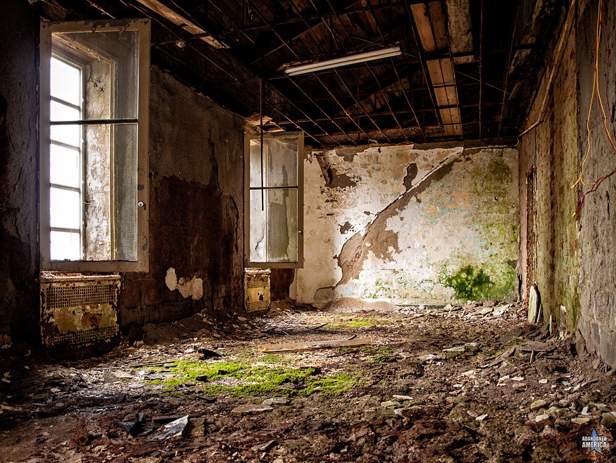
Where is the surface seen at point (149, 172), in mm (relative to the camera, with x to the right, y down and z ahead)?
(-1566, -586, 4484)

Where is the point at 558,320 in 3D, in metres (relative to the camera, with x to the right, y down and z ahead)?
(2.26, 0.80, 4.07)

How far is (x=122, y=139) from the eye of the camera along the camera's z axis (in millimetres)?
3596

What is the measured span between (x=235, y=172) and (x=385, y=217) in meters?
3.05

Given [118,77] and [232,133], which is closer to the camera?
[118,77]

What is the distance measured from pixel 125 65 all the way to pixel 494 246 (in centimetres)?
620

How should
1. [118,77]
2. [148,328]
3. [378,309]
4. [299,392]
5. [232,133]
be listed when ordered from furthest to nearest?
[378,309], [232,133], [148,328], [118,77], [299,392]

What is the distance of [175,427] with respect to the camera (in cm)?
236

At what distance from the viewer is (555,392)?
2625mm

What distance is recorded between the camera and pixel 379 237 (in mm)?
8008

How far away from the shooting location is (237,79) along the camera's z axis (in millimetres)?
5215

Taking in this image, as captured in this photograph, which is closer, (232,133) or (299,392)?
(299,392)

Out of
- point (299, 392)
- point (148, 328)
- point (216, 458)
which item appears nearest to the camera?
point (216, 458)

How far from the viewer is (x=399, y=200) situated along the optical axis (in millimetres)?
7926

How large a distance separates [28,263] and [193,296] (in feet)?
6.81

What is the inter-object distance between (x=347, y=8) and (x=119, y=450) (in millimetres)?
3697

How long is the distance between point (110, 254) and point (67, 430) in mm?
1642

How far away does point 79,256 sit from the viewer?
3941 millimetres

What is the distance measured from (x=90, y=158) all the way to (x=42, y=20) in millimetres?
1090

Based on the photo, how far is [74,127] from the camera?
360cm

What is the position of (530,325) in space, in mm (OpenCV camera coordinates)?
(2472, 1049, 5035)

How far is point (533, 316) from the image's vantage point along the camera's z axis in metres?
5.42

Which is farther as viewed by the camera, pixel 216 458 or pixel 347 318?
pixel 347 318
